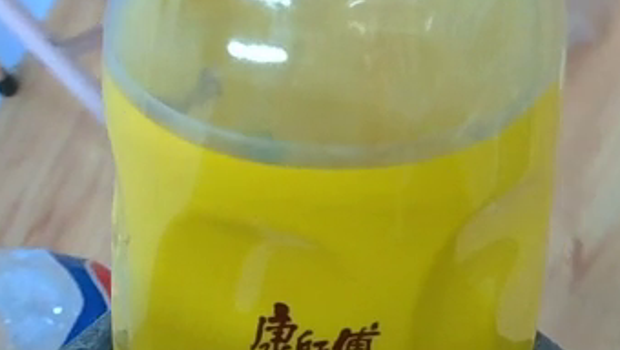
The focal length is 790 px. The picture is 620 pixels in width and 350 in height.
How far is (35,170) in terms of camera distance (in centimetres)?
60.3

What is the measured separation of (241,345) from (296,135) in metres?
0.026

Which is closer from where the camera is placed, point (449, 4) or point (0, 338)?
point (449, 4)

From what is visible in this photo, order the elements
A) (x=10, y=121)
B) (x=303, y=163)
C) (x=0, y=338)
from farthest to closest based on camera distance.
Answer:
(x=10, y=121) > (x=0, y=338) > (x=303, y=163)

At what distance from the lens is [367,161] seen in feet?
0.232

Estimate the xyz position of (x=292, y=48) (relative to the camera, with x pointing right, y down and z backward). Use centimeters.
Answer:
(-0.1, -1.1, -7.0)

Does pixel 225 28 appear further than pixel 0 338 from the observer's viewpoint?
No

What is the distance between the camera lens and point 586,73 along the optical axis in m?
0.375

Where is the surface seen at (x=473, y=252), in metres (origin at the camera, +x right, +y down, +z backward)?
(0.017, 0.008, -0.080)

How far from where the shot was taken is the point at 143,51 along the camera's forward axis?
0.252 ft

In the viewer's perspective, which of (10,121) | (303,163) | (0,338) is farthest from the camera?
(10,121)

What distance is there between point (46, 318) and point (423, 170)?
0.863ft

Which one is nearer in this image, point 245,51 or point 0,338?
point 245,51

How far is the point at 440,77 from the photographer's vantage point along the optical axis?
0.233 ft

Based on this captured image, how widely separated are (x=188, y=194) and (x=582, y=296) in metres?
0.295

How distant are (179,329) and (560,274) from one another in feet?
0.951

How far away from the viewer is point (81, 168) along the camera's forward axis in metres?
0.572

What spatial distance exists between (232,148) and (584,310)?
0.298 m

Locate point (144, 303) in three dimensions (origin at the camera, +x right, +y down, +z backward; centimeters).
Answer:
(-1.9, 1.5, -8.9)

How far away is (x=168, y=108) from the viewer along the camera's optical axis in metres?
0.075

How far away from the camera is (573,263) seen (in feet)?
1.133

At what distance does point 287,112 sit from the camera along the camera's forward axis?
71 millimetres

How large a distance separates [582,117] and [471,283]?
12.15 inches
